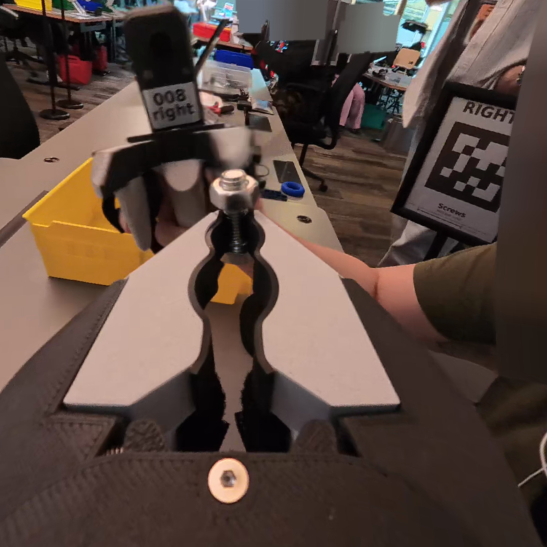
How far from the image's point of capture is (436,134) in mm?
750

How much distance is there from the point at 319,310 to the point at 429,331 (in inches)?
14.89

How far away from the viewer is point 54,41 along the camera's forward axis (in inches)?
133.13

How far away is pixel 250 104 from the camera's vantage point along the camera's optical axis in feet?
5.170

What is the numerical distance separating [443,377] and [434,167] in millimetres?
824

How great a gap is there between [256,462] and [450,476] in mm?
31

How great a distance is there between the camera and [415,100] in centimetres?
83.4

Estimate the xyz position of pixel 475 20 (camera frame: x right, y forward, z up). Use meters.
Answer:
(0.412, 0.703, 0.527)

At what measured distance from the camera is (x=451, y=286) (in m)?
0.398

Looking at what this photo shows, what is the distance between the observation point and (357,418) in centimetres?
6.7

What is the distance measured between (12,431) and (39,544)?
0.073 feet

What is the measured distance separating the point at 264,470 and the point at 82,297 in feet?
1.513

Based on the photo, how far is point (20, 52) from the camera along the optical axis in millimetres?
3569

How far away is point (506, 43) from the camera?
2.201 feet

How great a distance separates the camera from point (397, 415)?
68 mm

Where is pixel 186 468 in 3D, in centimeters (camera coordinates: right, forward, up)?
(-1.4, 5.3, -2.9)

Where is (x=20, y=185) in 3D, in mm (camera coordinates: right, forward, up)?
(-498, 603, 174)
